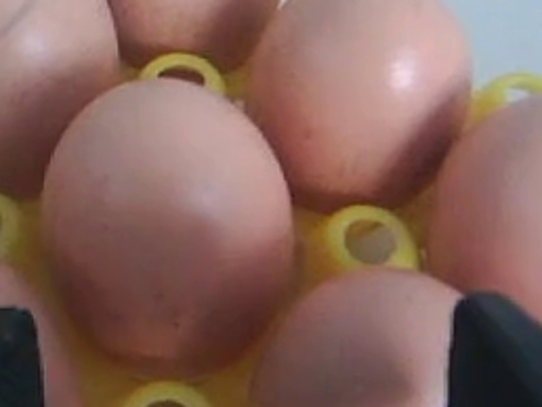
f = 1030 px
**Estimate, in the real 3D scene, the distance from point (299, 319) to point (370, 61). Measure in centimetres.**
Looks like 5 centimetres.

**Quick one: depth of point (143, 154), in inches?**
Depth: 6 inches.

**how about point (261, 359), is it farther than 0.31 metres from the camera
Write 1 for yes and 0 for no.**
0

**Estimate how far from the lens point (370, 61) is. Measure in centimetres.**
18 centimetres, roughly.

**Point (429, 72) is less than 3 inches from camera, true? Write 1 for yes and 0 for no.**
0

